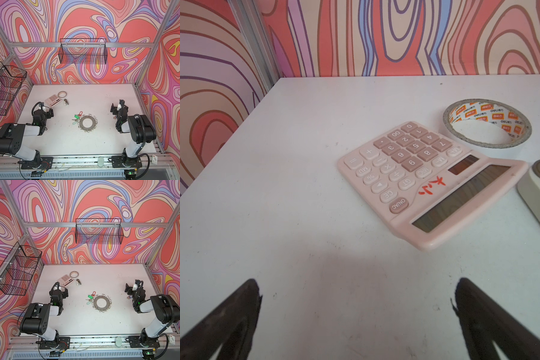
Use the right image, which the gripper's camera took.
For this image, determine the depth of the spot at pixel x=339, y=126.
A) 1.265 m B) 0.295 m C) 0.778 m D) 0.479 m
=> B
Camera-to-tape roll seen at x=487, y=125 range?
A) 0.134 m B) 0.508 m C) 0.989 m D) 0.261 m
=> D
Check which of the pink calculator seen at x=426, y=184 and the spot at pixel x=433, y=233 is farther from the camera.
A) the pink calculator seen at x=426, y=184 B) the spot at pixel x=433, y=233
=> A
